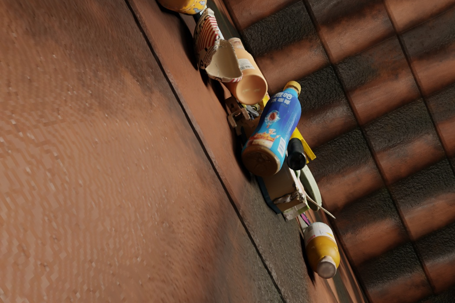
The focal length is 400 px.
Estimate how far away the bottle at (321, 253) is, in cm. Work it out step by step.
Endpoints: (314, 222), (329, 278)
True size ≈ 12.2 cm
Size in the image = sqrt((329 - 314)^2 + (278 - 222)^2) = 58 px
Distance = focal length * true size / size in the image = 400 * 12.2 / 58 = 84.1 cm
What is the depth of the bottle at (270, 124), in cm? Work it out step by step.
Endpoints: (299, 84), (252, 173)
True size ≈ 17.1 cm
Size in the image = sqrt((299 - 252)^2 + (173 - 84)^2) = 101 px
Distance = focal length * true size / size in the image = 400 * 17.1 / 101 = 67.7 cm
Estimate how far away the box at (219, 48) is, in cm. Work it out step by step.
Endpoints: (205, 8), (231, 82)
True size ≈ 13.0 cm
Size in the image = sqrt((231 - 205)^2 + (82 - 8)^2) = 78 px
Distance = focal length * true size / size in the image = 400 * 13.0 / 78 = 66.7 cm
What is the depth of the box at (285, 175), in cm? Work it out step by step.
Endpoints: (243, 124), (297, 215)
True size ≈ 19.3 cm
Size in the image = sqrt((297 - 243)^2 + (215 - 124)^2) = 106 px
Distance = focal length * true size / size in the image = 400 * 19.3 / 106 = 72.8 cm
